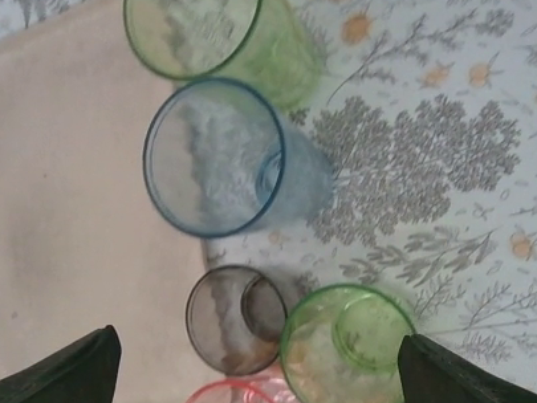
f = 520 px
Depth reading at the tray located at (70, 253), in centimetres?
Answer: 48.1
Do we move right or left to line up with the tray?
Answer: left
